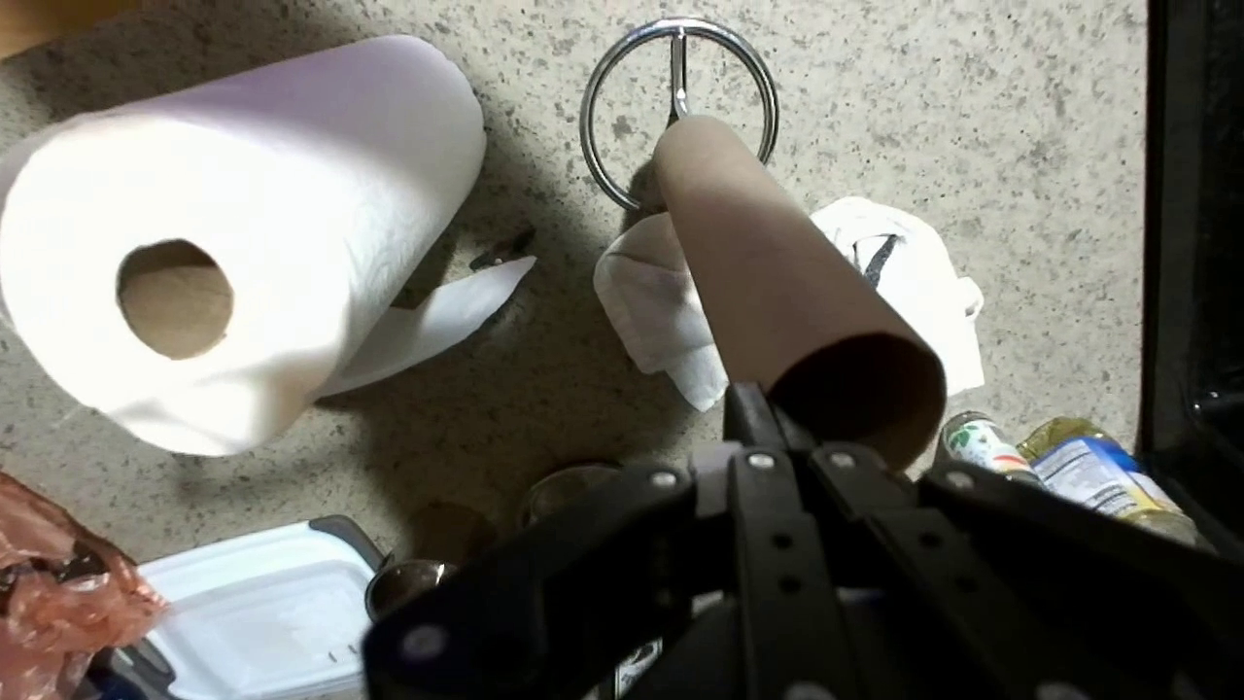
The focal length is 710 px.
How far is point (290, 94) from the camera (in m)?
0.276
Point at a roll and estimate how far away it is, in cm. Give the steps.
Pixel: (226, 215)
Edge pixels: (200, 85), (304, 407)
Span in pixels = sqrt((304 - 200)**2 + (407 - 85)**2) = 338 px
True span ~ 11.9 cm
Distance = focal length * true span / span in pixels = 710 * 11.9 / 338 = 25.0 cm
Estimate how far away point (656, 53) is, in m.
0.472
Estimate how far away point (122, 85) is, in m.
0.482
